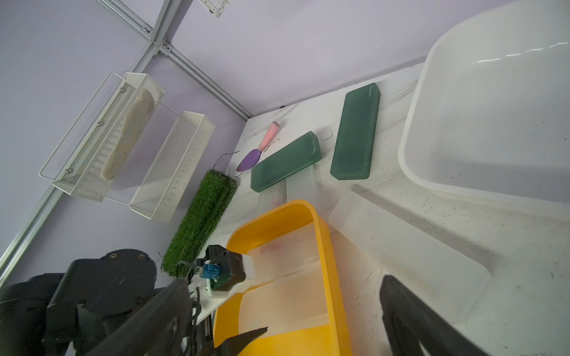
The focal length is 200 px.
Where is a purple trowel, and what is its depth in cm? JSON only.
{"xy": [248, 158], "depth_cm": 68.9}
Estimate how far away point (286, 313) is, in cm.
33.1
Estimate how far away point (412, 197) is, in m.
0.300
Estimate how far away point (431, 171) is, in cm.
29.2
